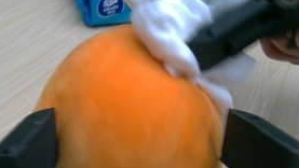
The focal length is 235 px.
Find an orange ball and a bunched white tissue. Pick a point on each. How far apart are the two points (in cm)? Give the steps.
Orange ball: pixel (129, 139), depth ≈ 9.4 cm
Bunched white tissue: pixel (171, 21), depth ≈ 9.8 cm
Offset in the image plane ≈ 5.2 cm
Depth offset = 9.8 - 9.4 = 0.4 cm
Distance = sqrt(offset in the image plane^2 + depth offset^2) = sqrt(5.2^2 + 0.4^2) = 5.2 cm
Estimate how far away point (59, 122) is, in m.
0.09
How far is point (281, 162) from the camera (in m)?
0.07
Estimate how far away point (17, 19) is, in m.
0.33
